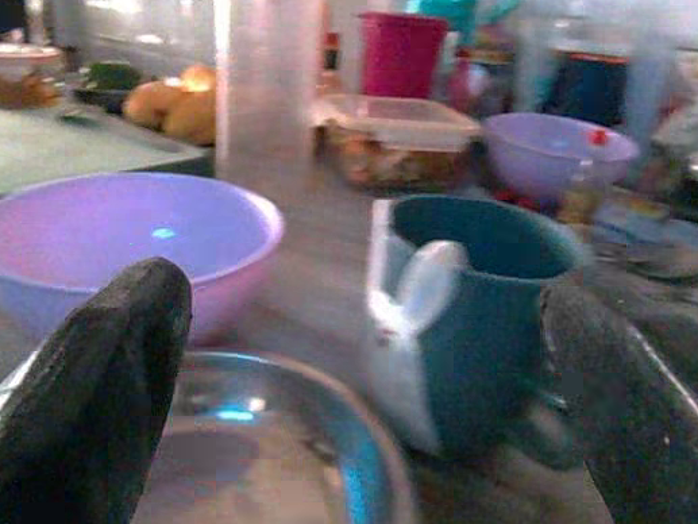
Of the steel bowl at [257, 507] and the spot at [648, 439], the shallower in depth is the spot at [648, 439].
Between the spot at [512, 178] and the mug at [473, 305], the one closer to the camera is the mug at [473, 305].
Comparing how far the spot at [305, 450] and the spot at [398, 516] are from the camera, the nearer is the spot at [398, 516].
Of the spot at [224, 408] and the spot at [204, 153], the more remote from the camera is the spot at [204, 153].
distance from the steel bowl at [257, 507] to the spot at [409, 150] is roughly 355 millimetres
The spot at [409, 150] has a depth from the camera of 470 millimetres.
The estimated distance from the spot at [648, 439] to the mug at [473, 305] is 110 millimetres.
